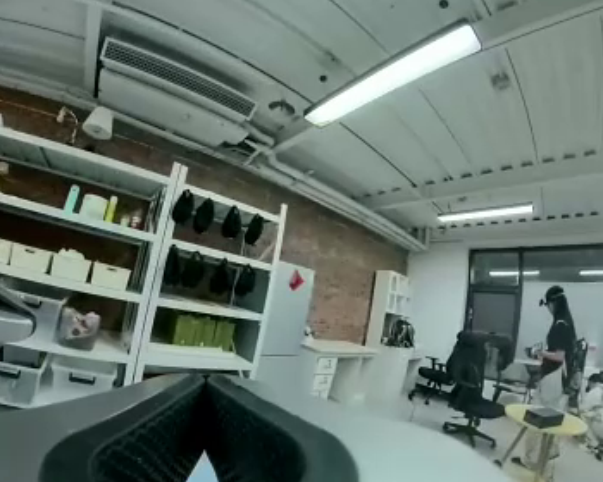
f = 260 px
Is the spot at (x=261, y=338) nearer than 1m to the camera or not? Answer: No
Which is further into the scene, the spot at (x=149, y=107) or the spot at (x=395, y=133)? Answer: The spot at (x=395, y=133)
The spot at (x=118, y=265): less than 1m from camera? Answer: No
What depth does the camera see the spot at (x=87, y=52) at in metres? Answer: Approximately 1.28m
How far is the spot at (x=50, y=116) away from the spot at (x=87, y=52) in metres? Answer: Approximately 0.78m
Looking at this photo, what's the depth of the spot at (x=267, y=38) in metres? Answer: Approximately 1.64m
